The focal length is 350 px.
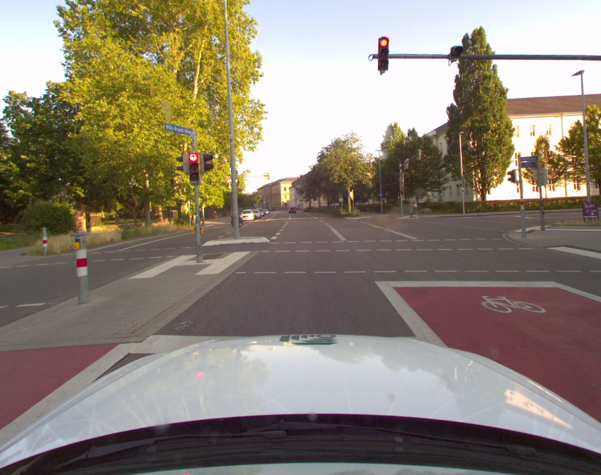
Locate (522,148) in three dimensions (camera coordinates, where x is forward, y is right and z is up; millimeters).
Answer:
(50009, 32870, 13086)

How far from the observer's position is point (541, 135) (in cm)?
4021

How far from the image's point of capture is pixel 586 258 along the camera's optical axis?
9.71 meters

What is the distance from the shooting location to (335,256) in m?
10.8

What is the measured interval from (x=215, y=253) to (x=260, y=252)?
5.39 feet

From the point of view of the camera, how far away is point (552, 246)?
12.0 metres

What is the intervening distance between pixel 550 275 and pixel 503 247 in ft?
16.9

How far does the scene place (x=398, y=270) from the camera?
8.20 metres

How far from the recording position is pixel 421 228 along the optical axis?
20.8 m

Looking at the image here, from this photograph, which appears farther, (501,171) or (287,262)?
(501,171)

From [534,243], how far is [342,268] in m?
8.96

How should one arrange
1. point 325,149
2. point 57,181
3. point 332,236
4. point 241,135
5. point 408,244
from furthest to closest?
point 325,149, point 57,181, point 241,135, point 332,236, point 408,244

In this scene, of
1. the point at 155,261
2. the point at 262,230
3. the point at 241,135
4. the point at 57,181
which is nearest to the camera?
the point at 155,261

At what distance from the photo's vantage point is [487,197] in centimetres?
4107

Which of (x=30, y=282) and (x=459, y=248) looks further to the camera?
(x=459, y=248)

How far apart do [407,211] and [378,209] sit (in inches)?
263

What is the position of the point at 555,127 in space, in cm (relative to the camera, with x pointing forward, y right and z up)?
(4972, 3790, 1608)

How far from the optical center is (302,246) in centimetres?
1353

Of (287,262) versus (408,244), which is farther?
(408,244)

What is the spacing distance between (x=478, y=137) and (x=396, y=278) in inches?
1466

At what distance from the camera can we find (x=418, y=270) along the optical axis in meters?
8.15

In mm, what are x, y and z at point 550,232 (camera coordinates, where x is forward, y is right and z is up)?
(16283, 11813, 265)

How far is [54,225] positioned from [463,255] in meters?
34.1
